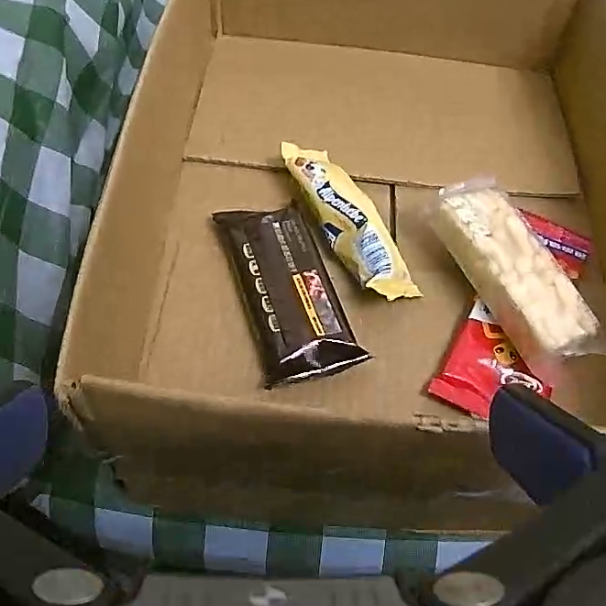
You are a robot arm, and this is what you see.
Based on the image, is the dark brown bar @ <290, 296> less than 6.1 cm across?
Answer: Yes.
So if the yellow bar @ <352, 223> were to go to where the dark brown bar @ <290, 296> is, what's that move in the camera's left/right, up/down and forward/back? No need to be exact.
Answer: Left by 3 cm / down by 4 cm / back by 2 cm.
